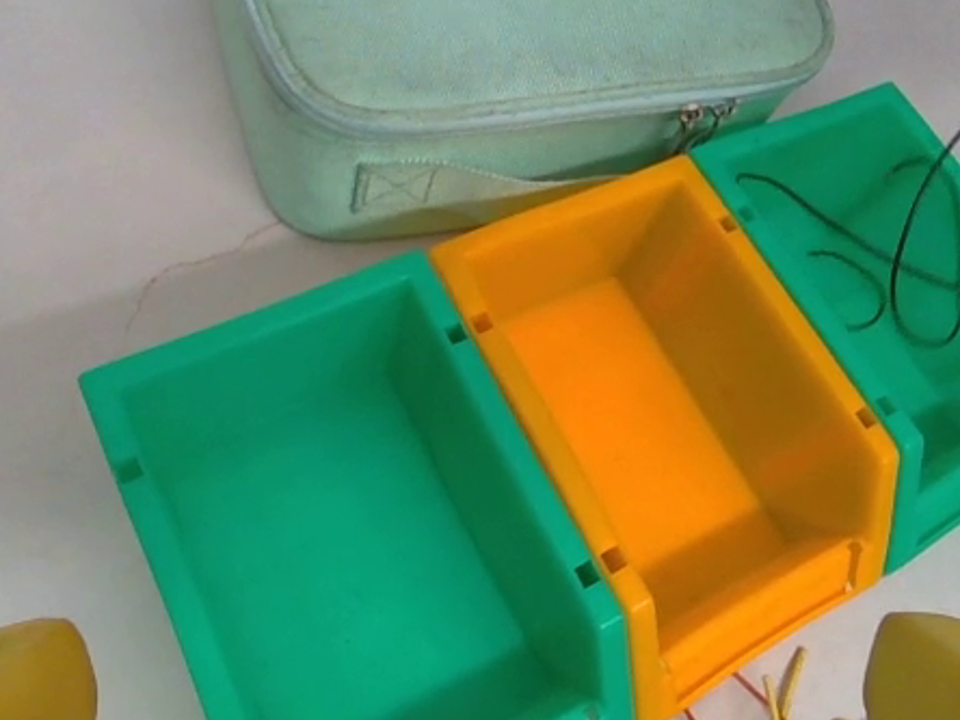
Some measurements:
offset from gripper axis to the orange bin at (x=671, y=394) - 8.9cm to the right / 11.2cm down.
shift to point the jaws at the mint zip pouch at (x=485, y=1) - 0.5cm to the right / 4.9cm up.
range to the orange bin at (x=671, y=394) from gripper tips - 29.9cm.
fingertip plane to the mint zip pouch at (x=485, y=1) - 29.9cm.
